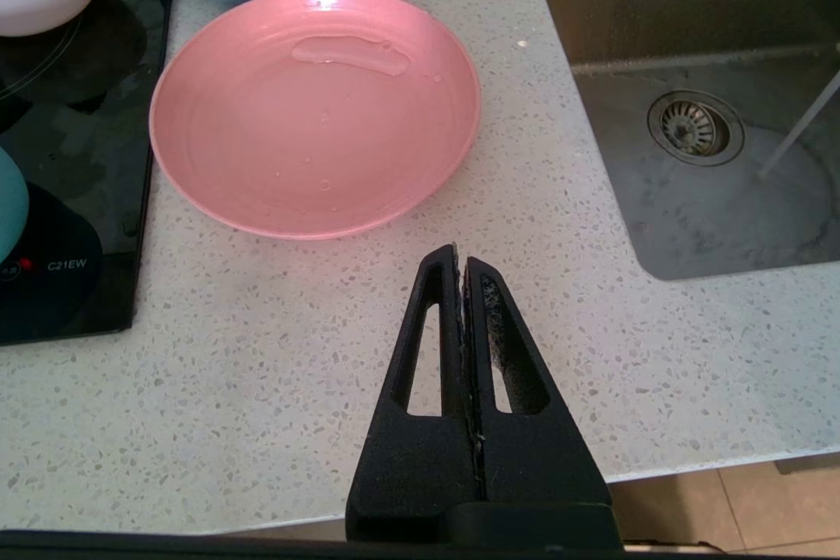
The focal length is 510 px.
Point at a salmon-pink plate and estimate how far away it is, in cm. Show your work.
Pixel: (316, 117)
Edge pixels: (149, 120), (478, 120)
Size in the image = 478 - 149 = 329 px
Physical size ≈ 20.3 cm
Depth = focal length · physical size / size in the image = 510 · 20.3 / 329 = 31.5 cm
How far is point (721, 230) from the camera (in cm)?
54.9
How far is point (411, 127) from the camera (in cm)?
33.8
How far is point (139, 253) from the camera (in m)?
0.295
